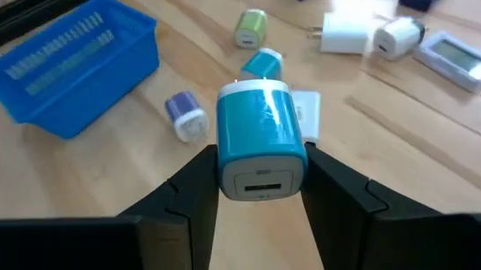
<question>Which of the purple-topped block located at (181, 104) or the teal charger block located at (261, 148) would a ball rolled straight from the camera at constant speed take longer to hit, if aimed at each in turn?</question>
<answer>the purple-topped block</answer>
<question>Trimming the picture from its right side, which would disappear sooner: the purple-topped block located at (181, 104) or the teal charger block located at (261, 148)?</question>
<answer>the teal charger block</answer>
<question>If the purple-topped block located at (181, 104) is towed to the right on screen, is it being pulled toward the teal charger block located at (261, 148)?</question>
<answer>yes</answer>
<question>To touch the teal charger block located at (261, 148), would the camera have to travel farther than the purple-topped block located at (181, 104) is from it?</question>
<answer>no</answer>
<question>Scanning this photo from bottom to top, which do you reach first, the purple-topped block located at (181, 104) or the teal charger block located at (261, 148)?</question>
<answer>the teal charger block</answer>
